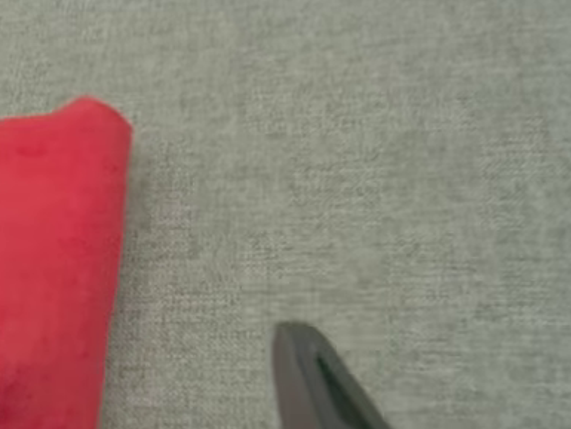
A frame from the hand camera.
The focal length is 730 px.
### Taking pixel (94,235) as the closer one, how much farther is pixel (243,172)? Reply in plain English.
Roughly 2.8 cm farther from the camera.

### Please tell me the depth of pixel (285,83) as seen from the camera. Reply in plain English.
19.0 cm from the camera.

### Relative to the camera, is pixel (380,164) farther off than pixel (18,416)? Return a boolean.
true

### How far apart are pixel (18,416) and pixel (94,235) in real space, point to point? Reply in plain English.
It's about 4.1 cm.

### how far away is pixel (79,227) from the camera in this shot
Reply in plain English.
It's 14.6 cm away.

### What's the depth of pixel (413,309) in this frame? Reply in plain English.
I'd estimate 15.7 cm.

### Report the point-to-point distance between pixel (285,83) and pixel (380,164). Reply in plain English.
About 3.3 cm, straight-line.

